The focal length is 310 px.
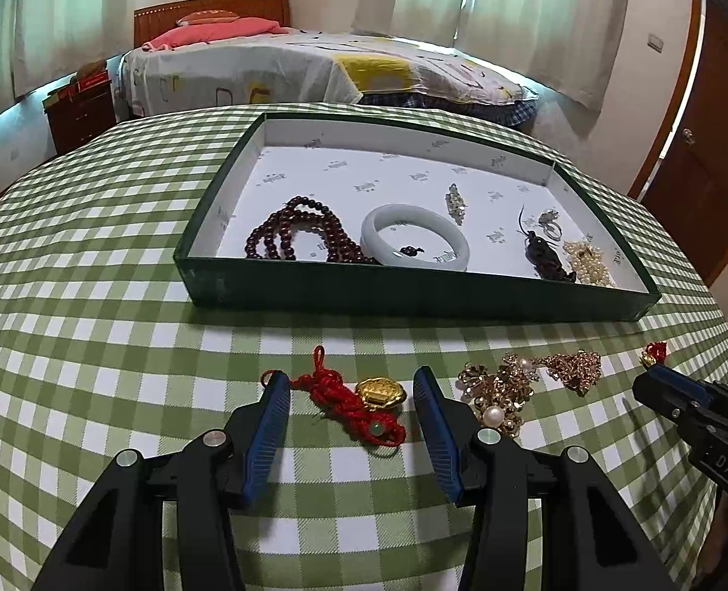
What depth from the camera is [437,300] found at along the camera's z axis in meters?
0.15

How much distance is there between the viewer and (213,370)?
125 mm

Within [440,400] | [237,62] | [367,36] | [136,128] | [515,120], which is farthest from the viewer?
[367,36]

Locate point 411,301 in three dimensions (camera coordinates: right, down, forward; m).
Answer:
(0.023, 0.003, 0.149)

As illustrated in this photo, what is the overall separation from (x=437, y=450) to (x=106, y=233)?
0.820 feet

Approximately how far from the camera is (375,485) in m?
0.10

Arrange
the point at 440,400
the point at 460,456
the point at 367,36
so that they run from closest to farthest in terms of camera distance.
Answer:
the point at 460,456 < the point at 440,400 < the point at 367,36

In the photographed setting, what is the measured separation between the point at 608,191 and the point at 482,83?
0.85 metres

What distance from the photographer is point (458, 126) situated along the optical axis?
19.02 inches

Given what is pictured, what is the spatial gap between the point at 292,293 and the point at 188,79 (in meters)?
1.09

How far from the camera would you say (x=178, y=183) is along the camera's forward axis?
0.22m

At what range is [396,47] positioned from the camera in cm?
102.2

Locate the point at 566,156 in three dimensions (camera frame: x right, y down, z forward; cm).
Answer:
(115.3, -78.8, 137.0)

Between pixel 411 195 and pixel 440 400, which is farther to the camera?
pixel 411 195

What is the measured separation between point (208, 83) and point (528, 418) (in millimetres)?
1039

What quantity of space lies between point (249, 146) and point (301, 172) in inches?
1.98

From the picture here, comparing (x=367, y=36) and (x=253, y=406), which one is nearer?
(x=253, y=406)

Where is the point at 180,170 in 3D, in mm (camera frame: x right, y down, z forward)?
(-168, -117, 236)

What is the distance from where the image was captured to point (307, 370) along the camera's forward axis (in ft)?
0.44

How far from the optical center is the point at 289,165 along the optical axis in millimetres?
250

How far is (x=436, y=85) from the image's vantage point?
26.82 inches

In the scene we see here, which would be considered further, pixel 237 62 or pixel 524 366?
pixel 237 62

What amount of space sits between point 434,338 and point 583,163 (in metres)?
1.84
